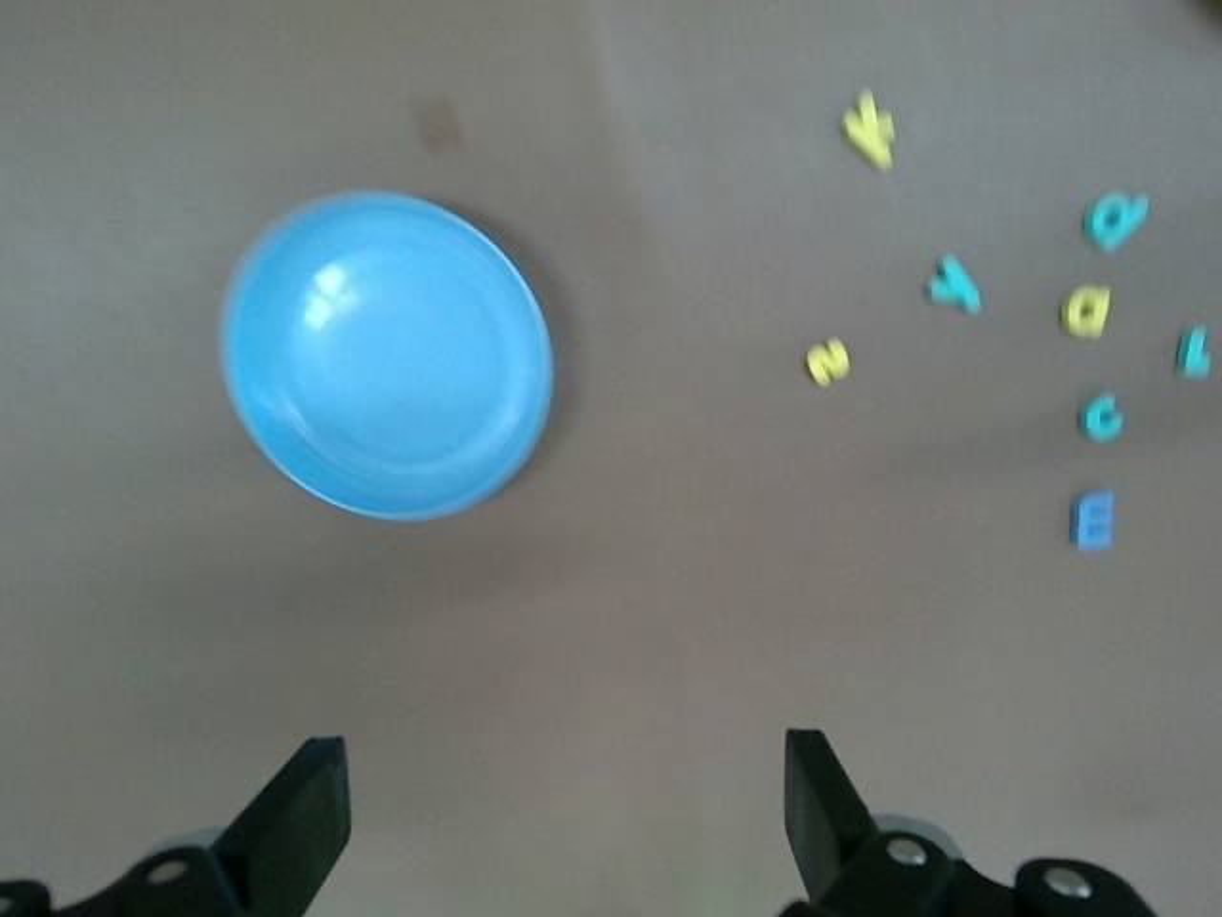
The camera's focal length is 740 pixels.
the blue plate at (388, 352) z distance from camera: 469 mm
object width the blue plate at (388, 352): 203 mm
